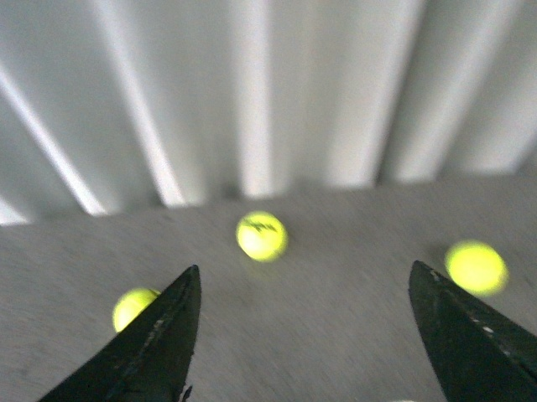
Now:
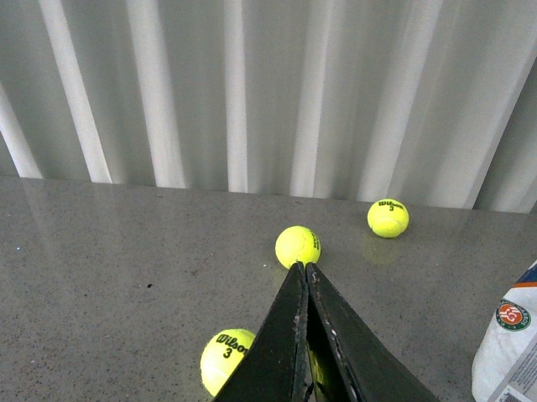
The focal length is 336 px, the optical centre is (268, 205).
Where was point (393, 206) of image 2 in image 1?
[262, 228]
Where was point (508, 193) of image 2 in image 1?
[410, 165]
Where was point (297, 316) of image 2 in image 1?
on the gripper
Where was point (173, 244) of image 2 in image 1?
[1, 326]
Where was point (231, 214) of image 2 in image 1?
[82, 255]
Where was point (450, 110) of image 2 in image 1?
[328, 88]
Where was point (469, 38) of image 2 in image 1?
out of view
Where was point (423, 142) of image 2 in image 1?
[302, 129]
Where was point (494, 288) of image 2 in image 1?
[374, 313]
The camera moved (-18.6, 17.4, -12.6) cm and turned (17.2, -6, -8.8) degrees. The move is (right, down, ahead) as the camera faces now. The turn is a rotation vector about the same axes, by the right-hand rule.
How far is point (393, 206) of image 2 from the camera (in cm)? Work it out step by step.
In image 1: (262, 228)
Lens distortion: small
With the camera's turn undone = (262, 228) rotated by (-17.2, 6, 8.8) degrees = (286, 336)
Shift in y = 336 - 206 = 130 px
Pixels from centre = 336 - 205 = 131 px
Depth = (focal length * move down - pixels from centre * move ahead) / shift = (336 * 17.4 - 131 * (-12.6)) / 130 = (5846.4 - (-1650.6)) / 130 = 7497 / 130 = 57.7 cm
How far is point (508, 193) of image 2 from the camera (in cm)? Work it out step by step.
In image 1: (410, 165)
Lens distortion: small
With the camera's turn undone = (410, 165) rotated by (-17.2, 6, 8.8) degrees = (454, 294)
Shift in y = 294 - 193 = 101 px
Pixels from centre = 294 - 205 = 89 px
Depth = (focal length * move down - pixels from centre * move ahead) / shift = (336 * 17.4 - 89 * (-12.6)) / 101 = (5846.4 - (-1121.4)) / 101 = 6967.8 / 101 = 69.0 cm
